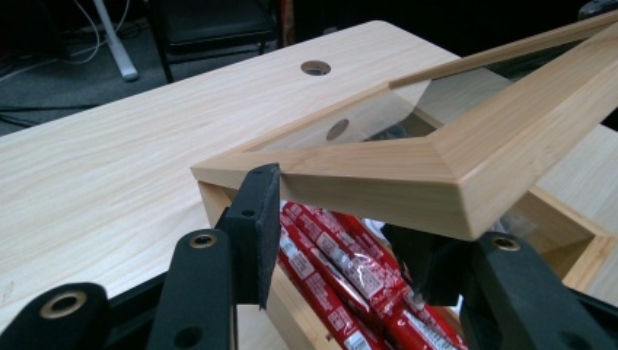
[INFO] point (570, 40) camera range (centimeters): 20.5
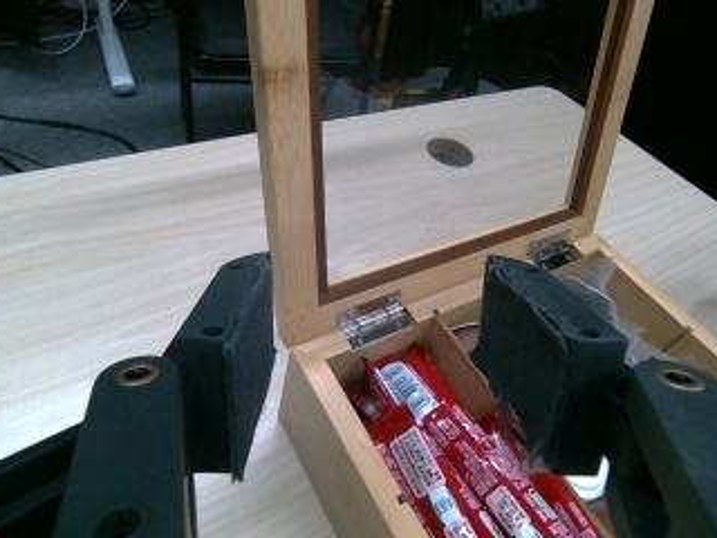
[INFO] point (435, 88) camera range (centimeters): 22.2
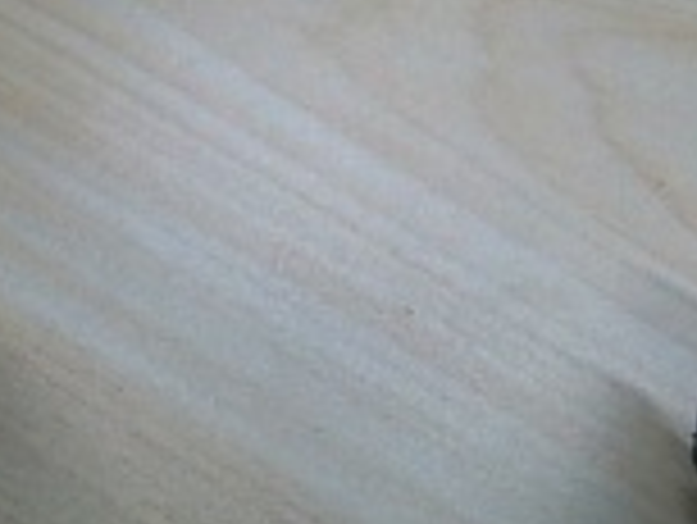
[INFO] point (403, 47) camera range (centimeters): 13.0
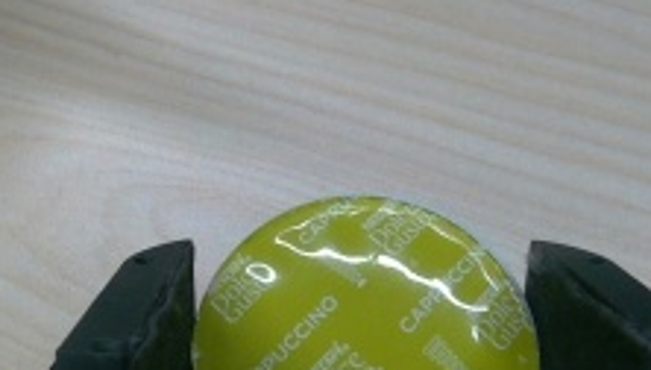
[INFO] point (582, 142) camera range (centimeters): 16.1
